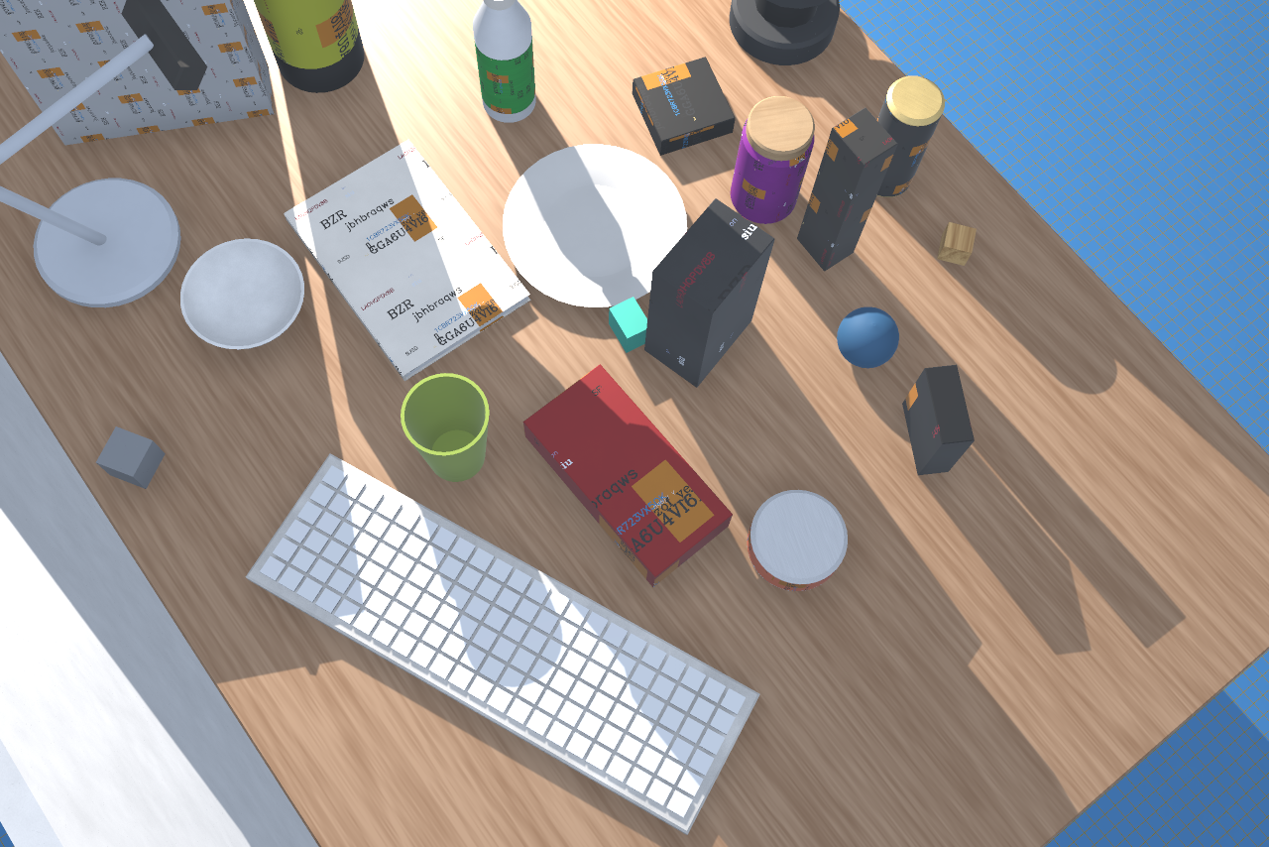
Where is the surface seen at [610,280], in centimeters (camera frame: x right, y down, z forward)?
(-2.3, -13.6, 123.2)

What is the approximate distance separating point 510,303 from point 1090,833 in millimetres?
1256

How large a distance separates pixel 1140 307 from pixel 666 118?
1.24 metres

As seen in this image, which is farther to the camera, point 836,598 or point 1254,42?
point 1254,42

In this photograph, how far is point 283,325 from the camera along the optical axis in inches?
47.11

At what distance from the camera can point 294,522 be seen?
1.13 meters

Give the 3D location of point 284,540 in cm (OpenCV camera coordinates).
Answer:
(-30.4, 10.1, 112.3)

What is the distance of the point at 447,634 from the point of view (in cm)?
110.3

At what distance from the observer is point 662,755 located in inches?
42.30

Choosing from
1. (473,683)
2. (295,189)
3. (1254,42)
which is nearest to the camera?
(473,683)

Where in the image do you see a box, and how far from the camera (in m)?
(706, 292), 1.057 m

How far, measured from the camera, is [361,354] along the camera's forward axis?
1205 millimetres

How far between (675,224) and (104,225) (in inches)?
21.28

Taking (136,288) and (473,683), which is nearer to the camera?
(473,683)

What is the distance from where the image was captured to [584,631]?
110.8cm

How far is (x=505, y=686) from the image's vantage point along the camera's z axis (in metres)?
1.09

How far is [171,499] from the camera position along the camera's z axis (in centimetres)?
115.0

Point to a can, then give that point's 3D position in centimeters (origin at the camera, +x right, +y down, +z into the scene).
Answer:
(797,540), at (14.1, 10.1, 112.1)

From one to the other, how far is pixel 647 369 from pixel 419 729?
38.3cm
